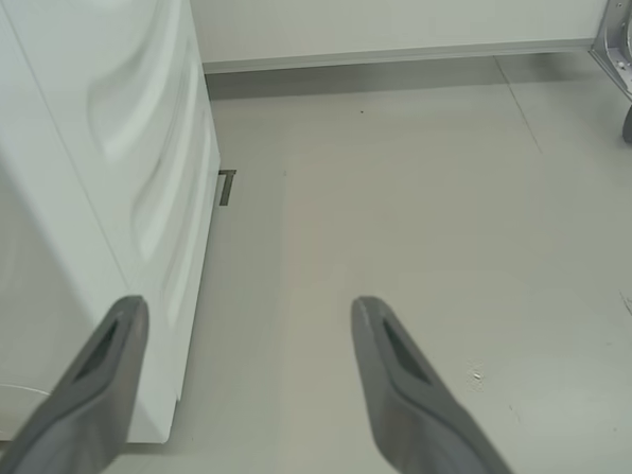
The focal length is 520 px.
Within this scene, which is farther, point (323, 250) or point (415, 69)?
point (415, 69)

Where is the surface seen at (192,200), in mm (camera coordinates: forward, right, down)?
(626, -154, -46)

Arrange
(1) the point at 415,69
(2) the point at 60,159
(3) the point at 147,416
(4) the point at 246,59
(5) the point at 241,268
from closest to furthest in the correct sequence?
(2) the point at 60,159
(3) the point at 147,416
(5) the point at 241,268
(4) the point at 246,59
(1) the point at 415,69

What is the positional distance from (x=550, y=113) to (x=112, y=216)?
0.753 meters

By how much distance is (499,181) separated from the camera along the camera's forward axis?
778 millimetres

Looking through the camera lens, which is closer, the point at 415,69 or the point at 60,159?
the point at 60,159

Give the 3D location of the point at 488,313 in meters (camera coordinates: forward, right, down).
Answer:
(0.612, 0.185, 0.085)

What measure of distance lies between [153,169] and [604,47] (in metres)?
0.752

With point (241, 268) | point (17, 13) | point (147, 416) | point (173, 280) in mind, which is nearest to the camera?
point (17, 13)

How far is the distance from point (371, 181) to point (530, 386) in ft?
1.188

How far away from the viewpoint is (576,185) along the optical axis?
76.9cm

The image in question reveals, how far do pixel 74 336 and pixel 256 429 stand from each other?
0.240 metres

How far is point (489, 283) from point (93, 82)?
486 mm

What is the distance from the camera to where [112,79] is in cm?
38.0

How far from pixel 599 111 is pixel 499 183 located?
244 millimetres

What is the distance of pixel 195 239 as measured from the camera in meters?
0.621

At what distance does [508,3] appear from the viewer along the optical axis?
0.855 m

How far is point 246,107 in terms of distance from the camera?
0.950 metres

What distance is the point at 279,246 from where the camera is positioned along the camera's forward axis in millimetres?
697

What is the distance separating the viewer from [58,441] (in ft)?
0.220

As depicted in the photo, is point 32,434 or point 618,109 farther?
point 618,109

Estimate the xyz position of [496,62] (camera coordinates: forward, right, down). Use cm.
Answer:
(101.7, 30.3, -30.3)

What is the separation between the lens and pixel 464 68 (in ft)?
3.305
